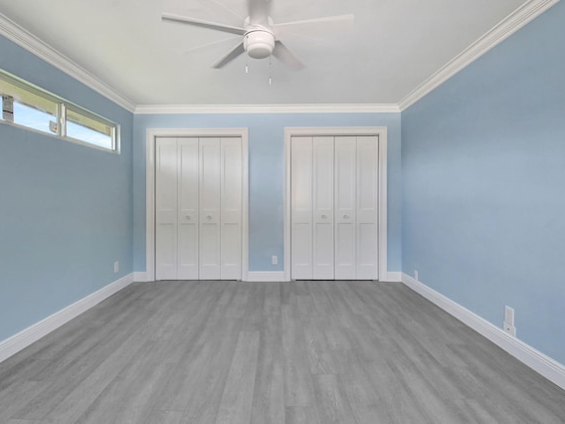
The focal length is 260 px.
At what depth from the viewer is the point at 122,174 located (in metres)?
3.51

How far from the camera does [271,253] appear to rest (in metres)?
3.86

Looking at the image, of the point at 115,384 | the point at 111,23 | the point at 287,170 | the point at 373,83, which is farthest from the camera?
the point at 287,170

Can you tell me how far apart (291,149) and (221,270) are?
6.78 ft

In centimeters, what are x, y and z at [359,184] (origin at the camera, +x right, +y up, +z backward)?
(113, 40, -389)

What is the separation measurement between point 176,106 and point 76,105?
1270mm

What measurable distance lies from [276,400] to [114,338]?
5.10 ft

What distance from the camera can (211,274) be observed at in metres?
3.87

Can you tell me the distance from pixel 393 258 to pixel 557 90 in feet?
8.57

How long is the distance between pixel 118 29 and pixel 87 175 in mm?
1539

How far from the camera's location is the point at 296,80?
290 centimetres

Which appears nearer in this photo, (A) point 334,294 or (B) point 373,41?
(B) point 373,41

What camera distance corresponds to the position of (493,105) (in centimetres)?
220

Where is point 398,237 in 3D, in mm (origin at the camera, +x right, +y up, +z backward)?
(1681, -367, -3870)

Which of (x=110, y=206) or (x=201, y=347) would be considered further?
(x=110, y=206)

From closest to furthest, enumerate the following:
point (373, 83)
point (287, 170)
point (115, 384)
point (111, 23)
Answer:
point (115, 384)
point (111, 23)
point (373, 83)
point (287, 170)

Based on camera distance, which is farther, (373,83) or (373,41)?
(373,83)

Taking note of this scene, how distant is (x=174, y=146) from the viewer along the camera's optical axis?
3.83 meters

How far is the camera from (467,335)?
7.64 feet

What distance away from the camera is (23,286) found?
2057mm

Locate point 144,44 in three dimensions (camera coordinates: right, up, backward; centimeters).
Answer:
(-118, 143, -222)

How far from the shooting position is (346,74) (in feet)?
9.15

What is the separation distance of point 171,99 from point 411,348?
12.5ft
